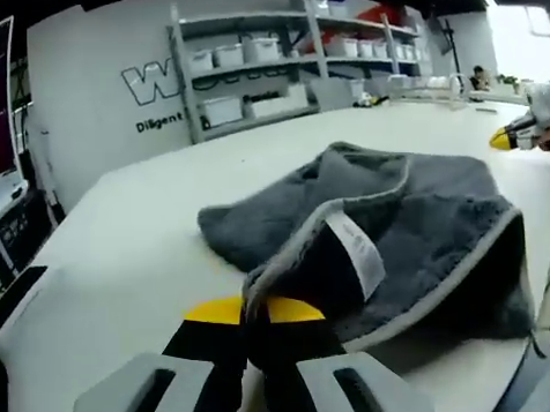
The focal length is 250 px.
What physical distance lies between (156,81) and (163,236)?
8.772 ft

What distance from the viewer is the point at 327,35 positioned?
3102 mm

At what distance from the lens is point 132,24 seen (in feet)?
6.083

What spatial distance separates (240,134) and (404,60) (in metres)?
3.938

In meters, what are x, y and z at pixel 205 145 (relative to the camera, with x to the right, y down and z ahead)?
(-0.296, -0.255, 0.992)

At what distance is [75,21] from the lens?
141.8 centimetres

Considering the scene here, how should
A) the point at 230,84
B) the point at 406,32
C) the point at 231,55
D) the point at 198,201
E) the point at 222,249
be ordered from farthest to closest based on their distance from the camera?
the point at 406,32, the point at 230,84, the point at 231,55, the point at 198,201, the point at 222,249

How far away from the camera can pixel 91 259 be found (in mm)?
264

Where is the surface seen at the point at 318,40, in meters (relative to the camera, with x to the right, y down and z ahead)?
(0.540, -1.860, 2.308)

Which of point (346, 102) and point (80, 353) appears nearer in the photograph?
point (80, 353)

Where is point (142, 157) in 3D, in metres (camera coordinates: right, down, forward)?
(-1.478, -0.532, 2.426)

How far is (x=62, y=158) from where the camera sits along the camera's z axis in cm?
182.9

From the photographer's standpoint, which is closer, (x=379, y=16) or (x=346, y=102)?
(x=346, y=102)

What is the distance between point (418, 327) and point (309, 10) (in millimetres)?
3091

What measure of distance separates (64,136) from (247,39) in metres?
2.503

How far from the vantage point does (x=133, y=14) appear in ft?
5.931

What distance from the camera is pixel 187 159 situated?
2.525 ft

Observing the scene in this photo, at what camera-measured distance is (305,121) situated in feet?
3.616

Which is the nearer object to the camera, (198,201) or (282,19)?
(198,201)

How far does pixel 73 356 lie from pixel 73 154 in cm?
272.6

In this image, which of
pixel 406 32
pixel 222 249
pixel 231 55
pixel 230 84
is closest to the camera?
pixel 222 249

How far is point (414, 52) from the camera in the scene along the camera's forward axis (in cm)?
336.0

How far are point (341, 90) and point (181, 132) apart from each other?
6.070ft
